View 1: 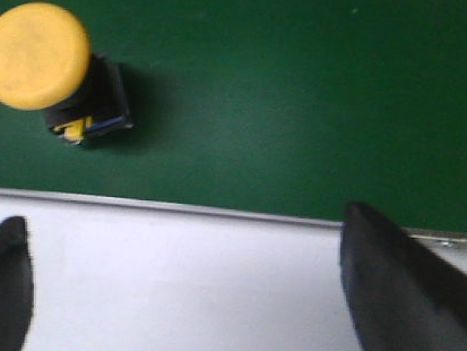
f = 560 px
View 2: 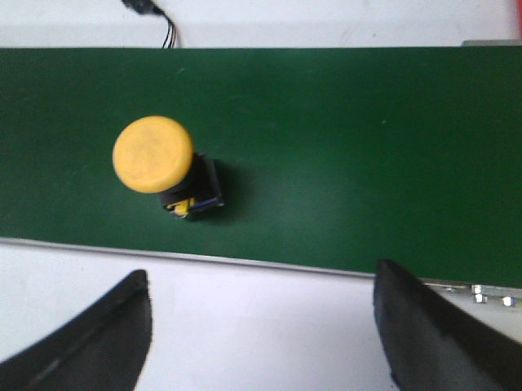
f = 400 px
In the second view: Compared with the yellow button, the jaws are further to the right in the image.
